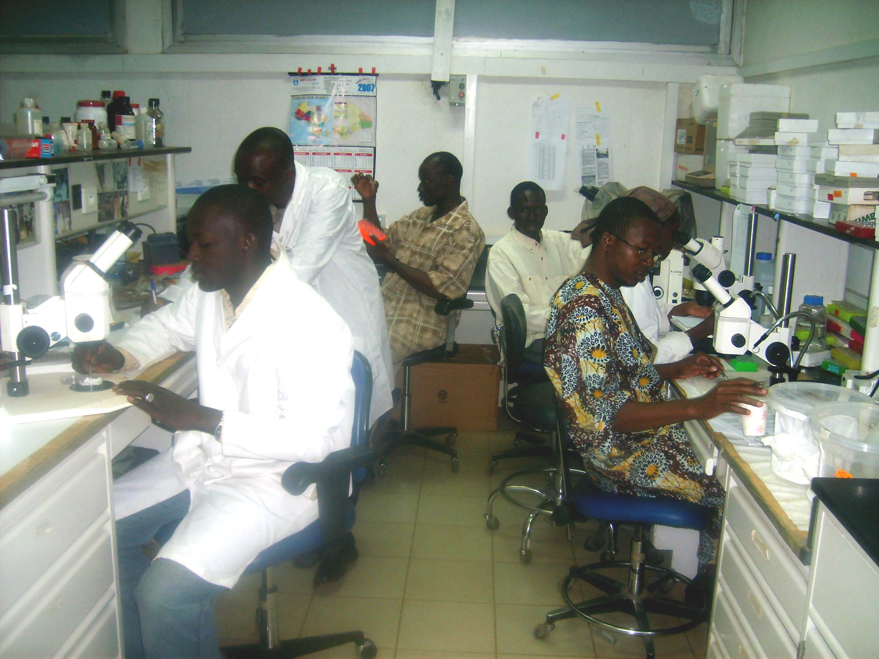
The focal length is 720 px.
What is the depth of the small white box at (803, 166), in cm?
242.4
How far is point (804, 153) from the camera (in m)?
2.41
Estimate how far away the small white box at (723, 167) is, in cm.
319.5
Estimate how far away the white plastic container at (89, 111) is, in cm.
288.9
